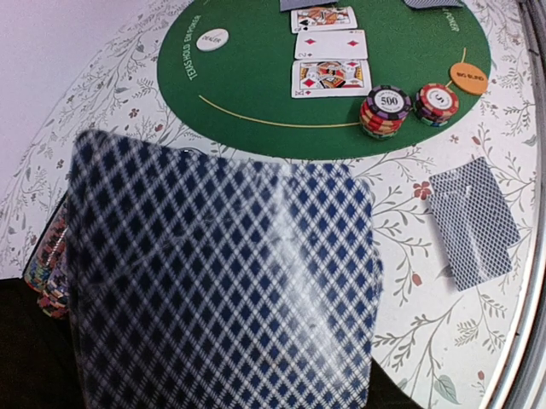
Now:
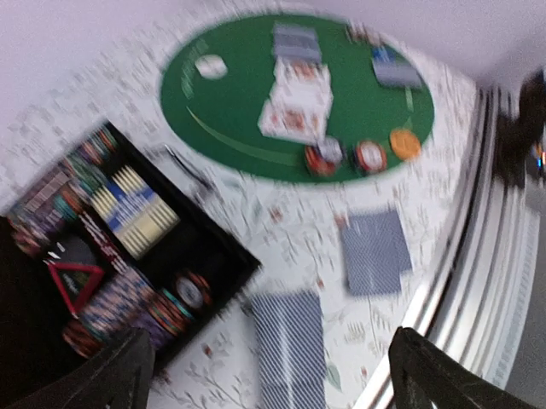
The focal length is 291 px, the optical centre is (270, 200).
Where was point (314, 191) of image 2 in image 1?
[382, 160]
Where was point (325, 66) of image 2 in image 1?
[347, 7]
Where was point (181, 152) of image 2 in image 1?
[205, 151]
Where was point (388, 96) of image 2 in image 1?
[429, 25]
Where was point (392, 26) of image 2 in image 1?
out of view
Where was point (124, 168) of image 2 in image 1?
hidden
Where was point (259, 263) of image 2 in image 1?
hidden
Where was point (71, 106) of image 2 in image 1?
[70, 132]
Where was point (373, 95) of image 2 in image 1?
[412, 27]
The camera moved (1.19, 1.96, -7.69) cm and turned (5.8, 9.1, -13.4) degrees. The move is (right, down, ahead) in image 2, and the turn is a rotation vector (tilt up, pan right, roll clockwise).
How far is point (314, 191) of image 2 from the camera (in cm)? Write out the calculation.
In image 1: (382, 160)
Lens distortion: too large to triangulate
Depth by eye ≈ 33.9 cm
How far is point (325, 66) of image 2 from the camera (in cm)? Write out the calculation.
In image 1: (347, 7)
Lens distortion: too large to triangulate
Depth by eye ≈ 45.8 cm
